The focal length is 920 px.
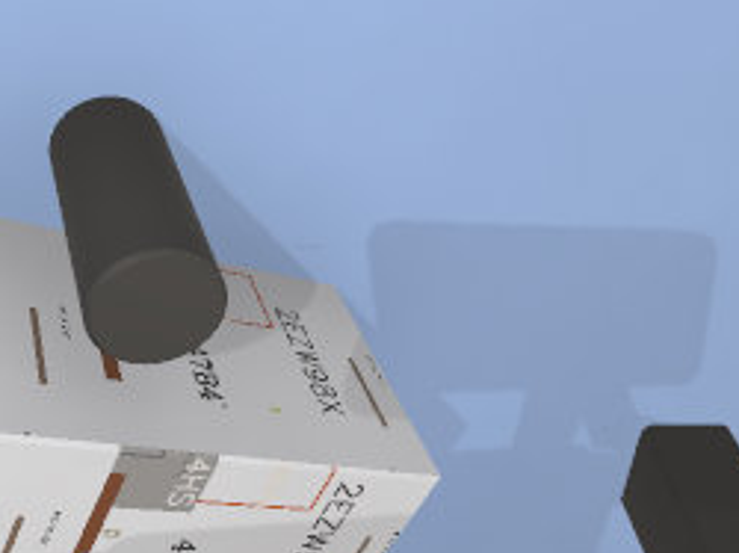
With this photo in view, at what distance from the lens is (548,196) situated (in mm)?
225

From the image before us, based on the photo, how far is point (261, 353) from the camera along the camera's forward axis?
0.18 metres

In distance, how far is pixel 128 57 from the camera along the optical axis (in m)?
0.17

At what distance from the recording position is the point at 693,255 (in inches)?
10.16

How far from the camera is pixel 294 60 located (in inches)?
7.01

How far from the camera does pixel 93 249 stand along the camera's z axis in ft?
0.44

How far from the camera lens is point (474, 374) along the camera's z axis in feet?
0.84

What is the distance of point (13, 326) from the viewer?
0.487ft
